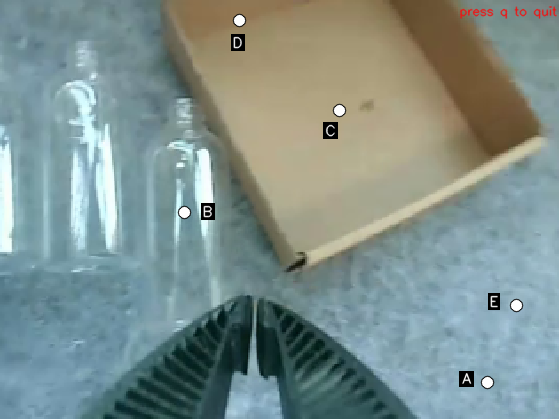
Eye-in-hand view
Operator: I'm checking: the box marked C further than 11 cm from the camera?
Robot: yes
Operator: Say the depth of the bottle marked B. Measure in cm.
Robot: 24.1
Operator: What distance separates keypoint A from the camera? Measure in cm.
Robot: 24.3
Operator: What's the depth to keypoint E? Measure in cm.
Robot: 25.8
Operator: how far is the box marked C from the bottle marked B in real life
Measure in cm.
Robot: 10.7
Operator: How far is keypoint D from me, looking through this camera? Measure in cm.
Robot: 26.9
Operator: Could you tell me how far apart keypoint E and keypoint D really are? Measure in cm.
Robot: 22.4
